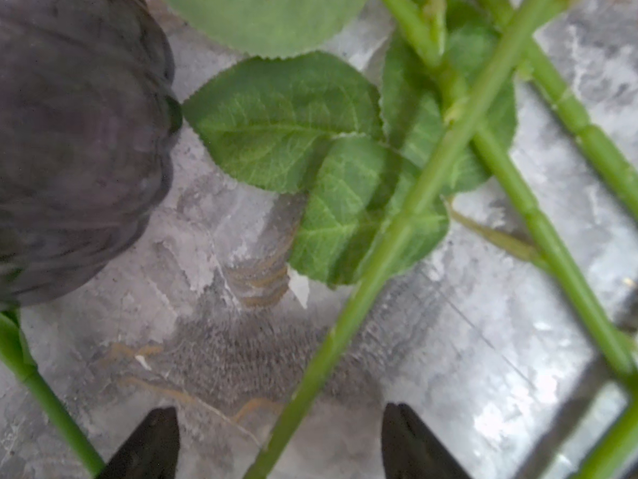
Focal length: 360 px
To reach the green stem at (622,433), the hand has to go right.
